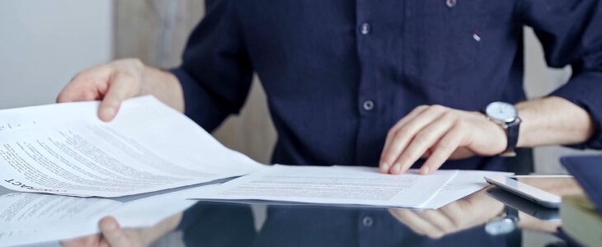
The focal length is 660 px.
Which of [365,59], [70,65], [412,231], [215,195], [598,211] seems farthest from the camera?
[70,65]

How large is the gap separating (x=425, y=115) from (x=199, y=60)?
59 centimetres

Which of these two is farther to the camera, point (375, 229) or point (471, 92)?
point (471, 92)

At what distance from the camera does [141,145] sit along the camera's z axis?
749 millimetres

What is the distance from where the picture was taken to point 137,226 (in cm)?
45

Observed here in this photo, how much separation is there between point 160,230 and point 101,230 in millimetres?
44

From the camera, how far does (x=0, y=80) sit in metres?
1.34

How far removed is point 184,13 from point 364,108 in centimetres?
88

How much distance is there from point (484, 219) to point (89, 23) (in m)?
1.37

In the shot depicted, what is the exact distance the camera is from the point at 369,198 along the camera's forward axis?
1.78 feet

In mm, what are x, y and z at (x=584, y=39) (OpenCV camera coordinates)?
(409, -121, 950)

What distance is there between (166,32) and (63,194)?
1.17m

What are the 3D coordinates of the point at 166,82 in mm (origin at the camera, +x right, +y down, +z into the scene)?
(-226, -69, 1104)

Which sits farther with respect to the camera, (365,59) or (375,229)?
(365,59)

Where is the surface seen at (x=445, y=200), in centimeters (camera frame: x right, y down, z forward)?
(12, 6, 54)

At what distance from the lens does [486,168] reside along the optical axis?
3.30 feet

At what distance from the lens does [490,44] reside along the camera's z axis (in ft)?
3.31

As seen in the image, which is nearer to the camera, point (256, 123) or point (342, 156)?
point (342, 156)

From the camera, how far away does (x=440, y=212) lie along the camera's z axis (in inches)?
19.4

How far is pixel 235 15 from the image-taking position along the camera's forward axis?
1.16 meters

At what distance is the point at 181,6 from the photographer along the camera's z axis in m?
1.73

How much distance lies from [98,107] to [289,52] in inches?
14.0

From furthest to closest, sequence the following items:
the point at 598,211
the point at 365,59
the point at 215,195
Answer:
the point at 365,59, the point at 215,195, the point at 598,211
